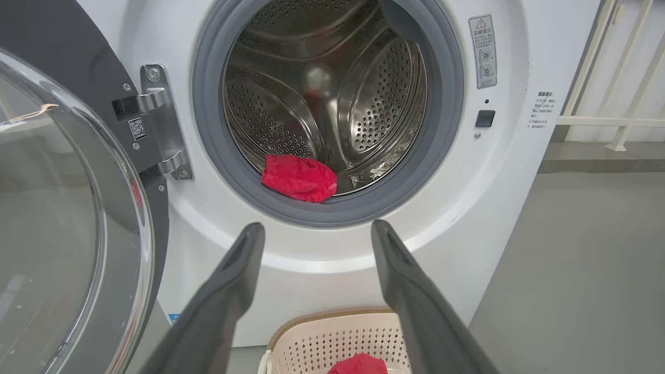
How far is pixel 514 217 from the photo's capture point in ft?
1.388

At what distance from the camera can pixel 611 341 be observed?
56.1 cm

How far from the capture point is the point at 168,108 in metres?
0.314

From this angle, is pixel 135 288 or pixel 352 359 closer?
pixel 135 288

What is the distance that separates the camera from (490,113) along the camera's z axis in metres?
0.360

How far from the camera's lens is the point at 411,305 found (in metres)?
0.070

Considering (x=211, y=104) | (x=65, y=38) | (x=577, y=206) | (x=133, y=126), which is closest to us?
(x=65, y=38)

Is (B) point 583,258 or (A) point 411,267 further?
(B) point 583,258

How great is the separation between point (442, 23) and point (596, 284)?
83.7 centimetres

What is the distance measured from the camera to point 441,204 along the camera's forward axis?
419 mm

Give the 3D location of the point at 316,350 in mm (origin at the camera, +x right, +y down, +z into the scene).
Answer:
(-29, 301, 487)

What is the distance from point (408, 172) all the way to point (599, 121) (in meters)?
1.486

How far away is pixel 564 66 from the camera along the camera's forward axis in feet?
1.059

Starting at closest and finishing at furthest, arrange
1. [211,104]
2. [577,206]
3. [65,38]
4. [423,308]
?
[423,308]
[65,38]
[211,104]
[577,206]

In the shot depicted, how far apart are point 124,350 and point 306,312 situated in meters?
0.325

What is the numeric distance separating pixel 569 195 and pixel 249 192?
1329 millimetres

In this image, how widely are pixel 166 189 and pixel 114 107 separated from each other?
0.334ft

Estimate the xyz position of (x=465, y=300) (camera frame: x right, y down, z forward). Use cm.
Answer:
(25.4, 21.9, 51.3)

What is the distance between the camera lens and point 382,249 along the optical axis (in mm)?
88

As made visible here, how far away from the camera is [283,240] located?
0.426 m

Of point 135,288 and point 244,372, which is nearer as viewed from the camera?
point 135,288

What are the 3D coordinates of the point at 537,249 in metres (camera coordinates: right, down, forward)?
(0.635, 0.194, 0.832)

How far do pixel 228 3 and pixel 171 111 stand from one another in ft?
0.443
